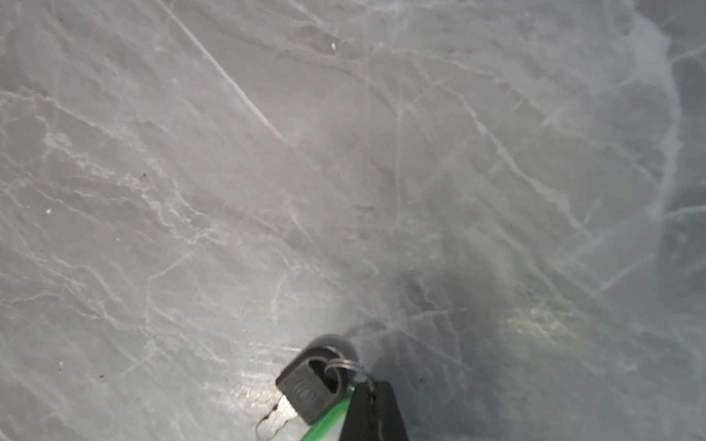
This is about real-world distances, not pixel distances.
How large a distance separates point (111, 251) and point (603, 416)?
16.7 cm

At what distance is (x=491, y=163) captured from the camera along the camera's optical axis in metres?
0.095

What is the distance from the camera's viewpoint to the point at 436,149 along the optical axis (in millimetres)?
97

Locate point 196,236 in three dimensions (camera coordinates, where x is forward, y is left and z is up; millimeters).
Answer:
(114, 52, -5)

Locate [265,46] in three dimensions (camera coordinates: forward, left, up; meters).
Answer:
(0.105, 0.028, 0.052)

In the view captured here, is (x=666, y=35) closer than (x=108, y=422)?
Yes

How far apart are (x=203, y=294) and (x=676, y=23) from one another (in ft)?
0.528

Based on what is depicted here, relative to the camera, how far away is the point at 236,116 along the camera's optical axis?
4.27 inches

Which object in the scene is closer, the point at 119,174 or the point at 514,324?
the point at 514,324

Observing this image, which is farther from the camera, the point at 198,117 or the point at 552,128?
the point at 198,117

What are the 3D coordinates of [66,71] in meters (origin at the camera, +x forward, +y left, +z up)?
(0.119, 0.099, 0.049)

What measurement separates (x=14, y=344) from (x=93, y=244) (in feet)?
0.164

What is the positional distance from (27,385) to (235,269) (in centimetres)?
9.4

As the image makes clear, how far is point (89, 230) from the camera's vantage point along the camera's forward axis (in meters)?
0.121

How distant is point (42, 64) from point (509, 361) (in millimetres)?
183

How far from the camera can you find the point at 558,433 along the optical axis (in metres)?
0.096

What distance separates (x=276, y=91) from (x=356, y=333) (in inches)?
3.02

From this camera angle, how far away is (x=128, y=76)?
115 millimetres

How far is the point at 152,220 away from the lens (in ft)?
0.383

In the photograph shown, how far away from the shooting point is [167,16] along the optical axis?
0.363 feet

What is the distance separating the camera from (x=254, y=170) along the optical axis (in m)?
0.109
